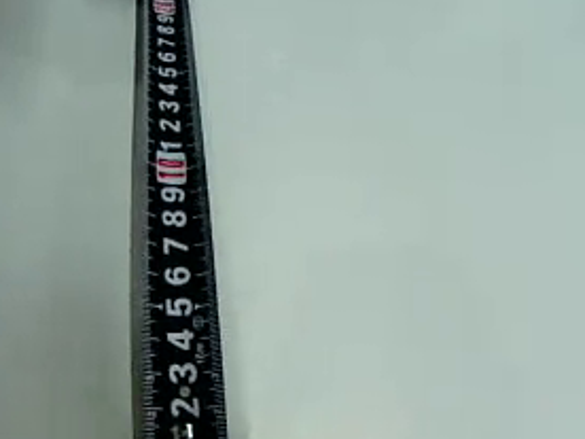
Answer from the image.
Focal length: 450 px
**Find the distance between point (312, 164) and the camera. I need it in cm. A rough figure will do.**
Looks like 18 centimetres.

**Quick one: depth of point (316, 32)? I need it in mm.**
About 218 millimetres.

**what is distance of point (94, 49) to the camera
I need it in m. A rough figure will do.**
About 0.19 metres from the camera.

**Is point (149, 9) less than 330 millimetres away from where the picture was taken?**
Yes

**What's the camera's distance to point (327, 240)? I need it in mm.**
Its depth is about 163 millimetres.

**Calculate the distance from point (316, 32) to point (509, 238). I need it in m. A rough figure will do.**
Around 0.13 metres.

